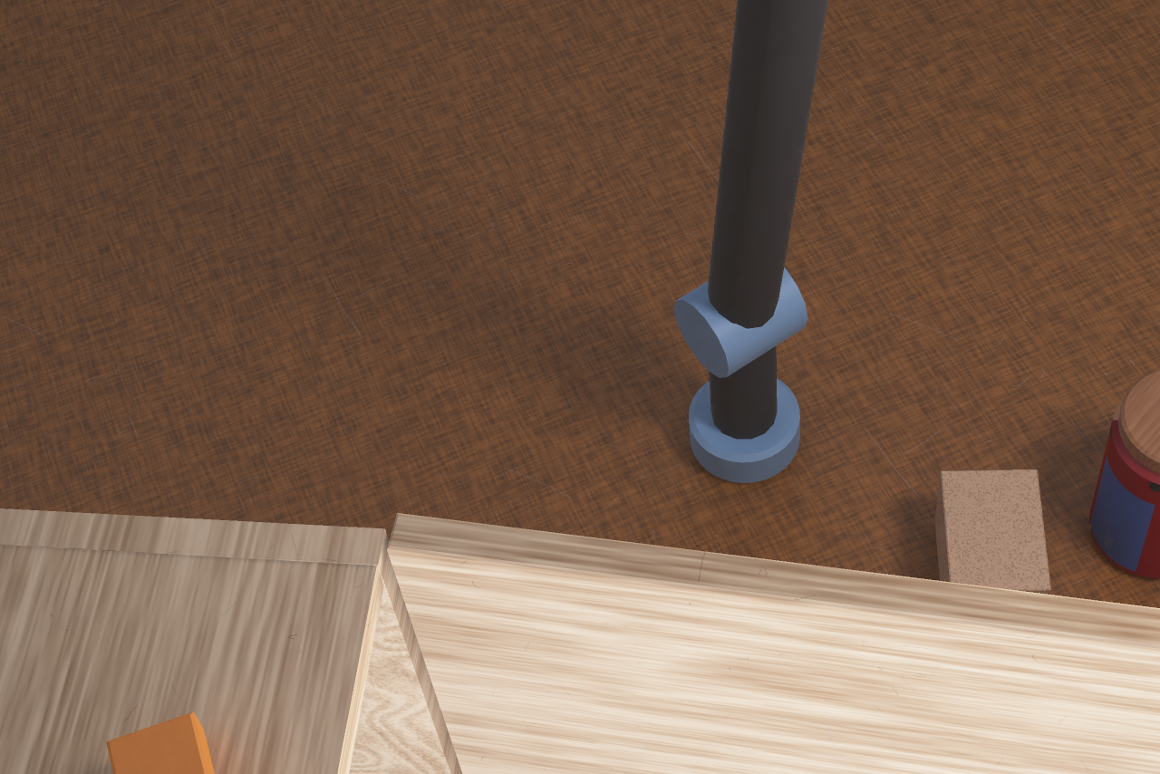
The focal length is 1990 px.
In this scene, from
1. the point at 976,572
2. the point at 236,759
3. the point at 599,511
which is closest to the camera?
the point at 236,759

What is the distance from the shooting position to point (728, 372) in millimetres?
1279

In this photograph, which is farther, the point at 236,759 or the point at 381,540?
the point at 381,540

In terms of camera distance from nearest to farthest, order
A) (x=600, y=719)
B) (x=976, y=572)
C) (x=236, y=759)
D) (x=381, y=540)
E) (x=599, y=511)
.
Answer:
(x=236, y=759) < (x=381, y=540) < (x=600, y=719) < (x=976, y=572) < (x=599, y=511)

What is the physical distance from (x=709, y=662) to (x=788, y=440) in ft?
2.334

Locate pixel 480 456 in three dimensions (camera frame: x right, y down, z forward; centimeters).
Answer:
(-7.1, 5.0, 143.1)

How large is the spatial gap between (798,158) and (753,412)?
10.99 inches

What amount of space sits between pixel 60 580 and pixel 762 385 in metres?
0.738

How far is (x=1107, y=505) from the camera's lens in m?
1.295

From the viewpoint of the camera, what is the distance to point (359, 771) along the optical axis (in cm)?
79.5

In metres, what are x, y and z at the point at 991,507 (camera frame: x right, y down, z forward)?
(0.268, 0.079, 1.295)

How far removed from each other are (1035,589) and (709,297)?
10.91 inches

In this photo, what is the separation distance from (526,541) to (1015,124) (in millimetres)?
1015

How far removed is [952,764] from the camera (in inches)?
27.78

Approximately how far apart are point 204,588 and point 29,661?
6.0 cm

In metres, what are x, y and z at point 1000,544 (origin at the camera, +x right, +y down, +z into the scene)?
(0.270, 0.101, 1.280)

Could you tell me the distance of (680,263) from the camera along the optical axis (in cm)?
151.4

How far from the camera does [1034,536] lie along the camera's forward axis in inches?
50.43

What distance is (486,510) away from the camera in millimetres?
1405

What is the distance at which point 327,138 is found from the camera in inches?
63.68

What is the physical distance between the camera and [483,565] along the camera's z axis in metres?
0.649

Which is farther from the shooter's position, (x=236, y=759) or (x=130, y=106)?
(x=130, y=106)
